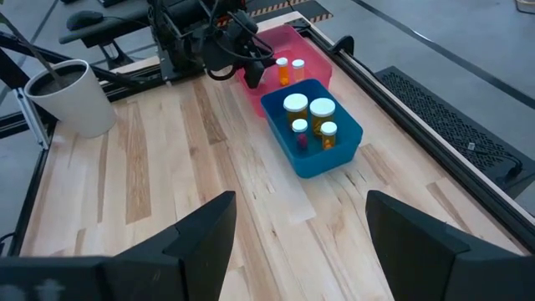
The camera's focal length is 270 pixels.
(1) Measure the gap from the fingertips to the blue bin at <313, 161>.
Solution: Something like 34.5 centimeters.
(2) How far is it from the fingertips to the white cap at <322, 105>?
Solution: It's 41.1 centimeters.
